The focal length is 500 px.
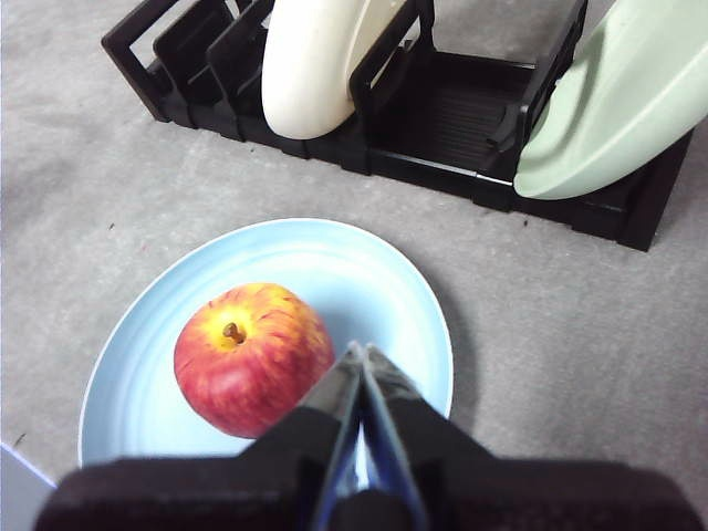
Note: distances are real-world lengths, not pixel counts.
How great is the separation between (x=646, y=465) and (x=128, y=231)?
0.35m

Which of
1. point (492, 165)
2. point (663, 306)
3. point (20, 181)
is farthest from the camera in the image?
point (20, 181)

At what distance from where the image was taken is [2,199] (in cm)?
42.7

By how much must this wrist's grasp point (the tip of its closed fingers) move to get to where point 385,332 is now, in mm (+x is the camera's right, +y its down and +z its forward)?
(13, 13, 145)

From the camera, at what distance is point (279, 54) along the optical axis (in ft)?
0.76

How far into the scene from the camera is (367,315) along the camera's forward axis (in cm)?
28.8

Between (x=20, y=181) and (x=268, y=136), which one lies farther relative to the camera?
(x=20, y=181)

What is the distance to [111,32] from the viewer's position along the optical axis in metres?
0.38

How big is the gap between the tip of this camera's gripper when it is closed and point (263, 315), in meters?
0.11

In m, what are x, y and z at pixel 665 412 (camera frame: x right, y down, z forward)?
(0.139, 0.068, 0.230)

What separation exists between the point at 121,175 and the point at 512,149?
309 mm

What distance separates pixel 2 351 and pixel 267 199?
205 millimetres

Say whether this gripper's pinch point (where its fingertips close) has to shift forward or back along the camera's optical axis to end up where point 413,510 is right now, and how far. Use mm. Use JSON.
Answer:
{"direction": "back", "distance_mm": 62}

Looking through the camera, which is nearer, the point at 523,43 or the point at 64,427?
the point at 64,427

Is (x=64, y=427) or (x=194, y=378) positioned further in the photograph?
(x=64, y=427)

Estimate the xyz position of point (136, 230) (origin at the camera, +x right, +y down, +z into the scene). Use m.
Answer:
(-0.167, -0.025, 0.371)

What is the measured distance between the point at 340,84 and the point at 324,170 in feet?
0.30

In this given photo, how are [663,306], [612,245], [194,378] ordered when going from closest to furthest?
[194,378] → [663,306] → [612,245]

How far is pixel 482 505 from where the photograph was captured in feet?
0.18

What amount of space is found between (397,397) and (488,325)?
0.18m

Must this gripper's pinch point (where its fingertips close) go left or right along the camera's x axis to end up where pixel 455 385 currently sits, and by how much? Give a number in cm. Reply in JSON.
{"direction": "right", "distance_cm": 4.8}

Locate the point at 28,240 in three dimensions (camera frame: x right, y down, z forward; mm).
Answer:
(-262, -18, 392)

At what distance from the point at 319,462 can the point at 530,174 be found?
247mm

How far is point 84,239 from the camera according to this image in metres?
0.38

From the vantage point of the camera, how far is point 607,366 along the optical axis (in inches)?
9.71

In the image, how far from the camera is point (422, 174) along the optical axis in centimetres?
32.5

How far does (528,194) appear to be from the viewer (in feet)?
0.83
